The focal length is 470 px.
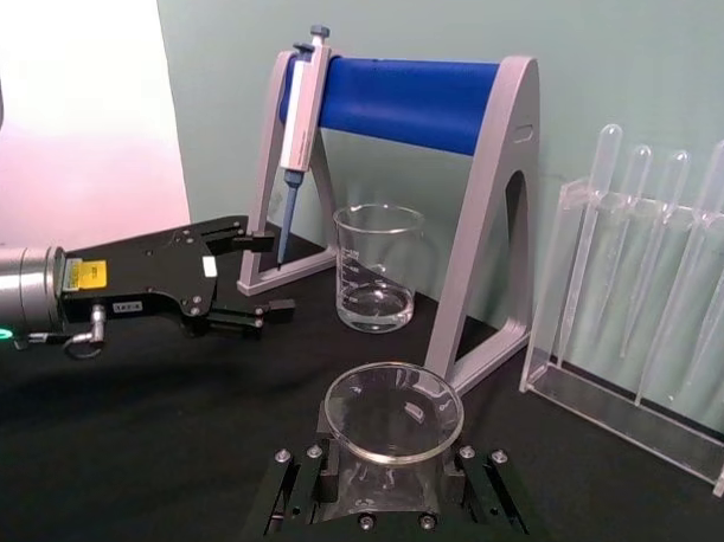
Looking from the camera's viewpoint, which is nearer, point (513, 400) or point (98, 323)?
point (98, 323)

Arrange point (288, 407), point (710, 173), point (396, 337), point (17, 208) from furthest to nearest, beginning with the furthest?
point (17, 208) → point (396, 337) → point (288, 407) → point (710, 173)

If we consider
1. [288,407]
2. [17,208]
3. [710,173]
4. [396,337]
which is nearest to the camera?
[710,173]

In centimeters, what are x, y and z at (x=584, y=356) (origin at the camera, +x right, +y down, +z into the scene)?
(21.1, 8.2, 43.9)

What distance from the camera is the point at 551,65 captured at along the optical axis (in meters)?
0.392

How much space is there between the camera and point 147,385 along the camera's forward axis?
409mm

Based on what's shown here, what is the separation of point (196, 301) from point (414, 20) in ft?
1.203

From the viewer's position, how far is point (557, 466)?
0.336 meters

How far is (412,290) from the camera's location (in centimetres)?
51.0

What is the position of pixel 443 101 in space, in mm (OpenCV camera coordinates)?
(65, -135, 367)

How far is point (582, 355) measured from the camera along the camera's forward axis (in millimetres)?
441

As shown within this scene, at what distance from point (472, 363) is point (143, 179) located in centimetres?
84.9

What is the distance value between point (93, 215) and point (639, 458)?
1.008 meters

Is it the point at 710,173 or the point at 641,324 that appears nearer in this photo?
the point at 710,173

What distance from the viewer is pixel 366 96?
42.3 centimetres

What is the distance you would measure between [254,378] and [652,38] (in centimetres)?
41.7

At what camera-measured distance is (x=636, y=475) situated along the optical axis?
0.330 meters

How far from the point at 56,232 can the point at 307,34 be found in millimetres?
663

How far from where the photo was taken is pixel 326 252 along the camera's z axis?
65.4 centimetres

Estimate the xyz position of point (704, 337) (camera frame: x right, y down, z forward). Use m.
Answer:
(0.270, 0.053, 0.362)

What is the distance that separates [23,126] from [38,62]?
114mm

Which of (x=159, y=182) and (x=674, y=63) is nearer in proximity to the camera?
(x=674, y=63)

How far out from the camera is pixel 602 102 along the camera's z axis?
0.371 m
